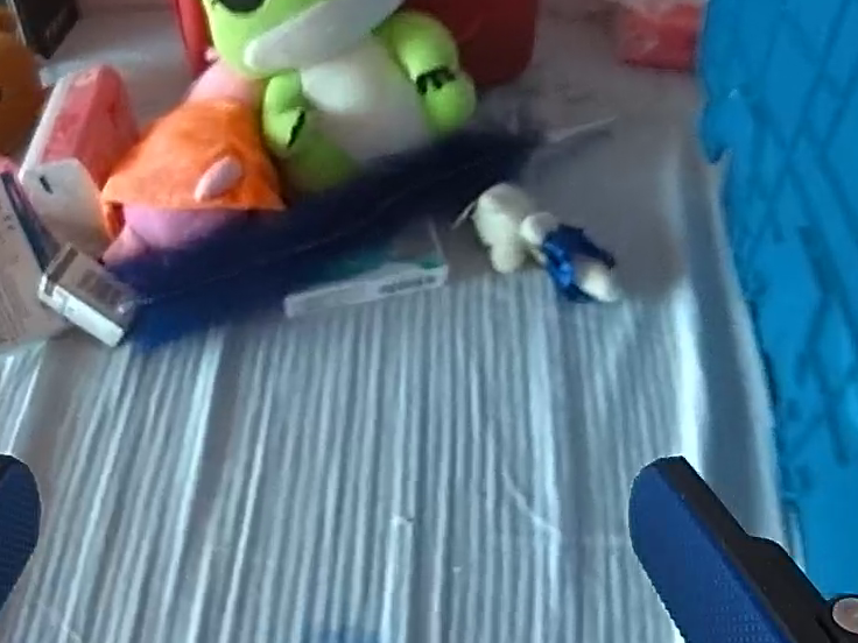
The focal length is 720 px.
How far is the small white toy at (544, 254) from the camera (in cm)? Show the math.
True size ≈ 10.6 cm
Edge pixels: (473, 204), (611, 301)
Size in the image = √((611 − 473)² + (301 − 204)²) = 169 px
Depth = focal length × true size ÷ size in the image = 720 × 10.6 ÷ 169 = 45.2 cm
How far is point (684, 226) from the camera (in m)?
0.474
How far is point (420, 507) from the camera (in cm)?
34.8
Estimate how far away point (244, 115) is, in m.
0.449
